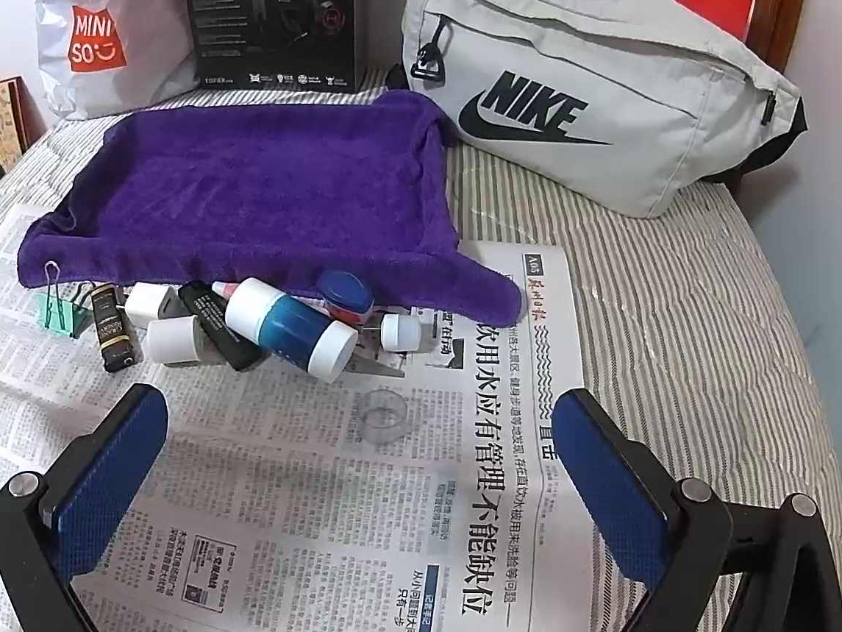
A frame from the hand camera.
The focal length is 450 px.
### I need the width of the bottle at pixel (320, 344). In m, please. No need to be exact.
Approx. 0.03 metres

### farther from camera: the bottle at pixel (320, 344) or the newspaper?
The bottle

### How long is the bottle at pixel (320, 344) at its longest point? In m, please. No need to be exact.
Approx. 0.08 metres

